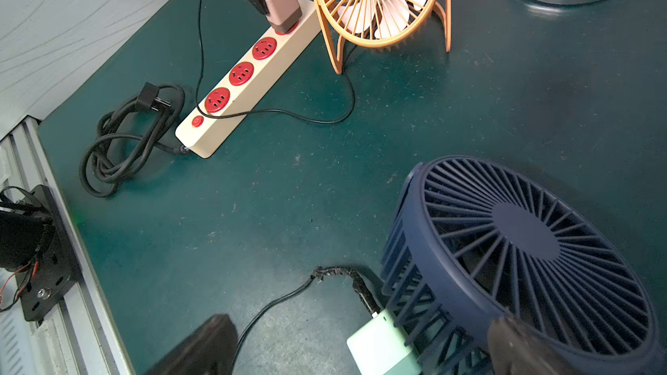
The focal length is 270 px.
> If the robot moves its gripper to the left, does the gripper head away from the mint green plug adapter?
Yes.
> gripper close to the navy blue round fan: should it move right or left to line up?
right
> In this photo, would you say the navy blue round fan is down or up from the mint green plug adapter?
up
> After a forward step of 3.8 cm, would the gripper's fingertips sit beyond the mint green plug adapter?
No.
